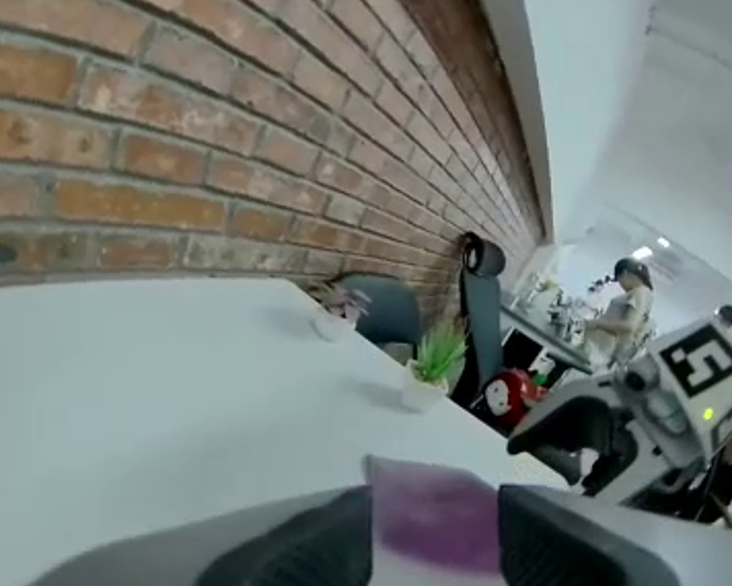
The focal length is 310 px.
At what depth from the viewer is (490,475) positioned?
0.29m

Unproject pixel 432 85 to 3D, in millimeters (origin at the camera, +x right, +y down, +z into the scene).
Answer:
(127, -462, 622)

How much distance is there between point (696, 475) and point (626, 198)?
3.48 metres

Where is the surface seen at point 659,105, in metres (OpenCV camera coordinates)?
(2.405, -1.784, 1.791)

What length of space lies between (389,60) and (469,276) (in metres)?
0.74

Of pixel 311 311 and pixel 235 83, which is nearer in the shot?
pixel 235 83

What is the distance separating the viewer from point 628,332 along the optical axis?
1.31m

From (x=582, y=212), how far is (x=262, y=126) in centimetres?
354.0

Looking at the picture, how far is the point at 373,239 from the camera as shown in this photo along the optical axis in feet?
2.55

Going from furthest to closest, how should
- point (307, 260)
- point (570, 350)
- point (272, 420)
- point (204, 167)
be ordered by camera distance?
point (570, 350) > point (307, 260) > point (204, 167) > point (272, 420)

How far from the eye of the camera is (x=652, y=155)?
202.6cm

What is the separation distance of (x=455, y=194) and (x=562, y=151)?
64.9 centimetres

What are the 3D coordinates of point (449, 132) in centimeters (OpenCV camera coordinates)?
(20.3, -43.0, 76.6)

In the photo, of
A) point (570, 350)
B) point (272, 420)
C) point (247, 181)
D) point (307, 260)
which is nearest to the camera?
point (272, 420)

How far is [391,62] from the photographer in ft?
1.69

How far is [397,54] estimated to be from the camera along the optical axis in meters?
0.51

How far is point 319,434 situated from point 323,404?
4.7 centimetres

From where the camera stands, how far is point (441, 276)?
1.25 metres

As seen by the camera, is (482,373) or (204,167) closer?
(204,167)

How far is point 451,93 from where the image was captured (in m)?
0.68

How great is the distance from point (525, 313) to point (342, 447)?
1659 mm

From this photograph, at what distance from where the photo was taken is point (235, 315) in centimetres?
42.0

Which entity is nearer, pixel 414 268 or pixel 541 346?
pixel 414 268
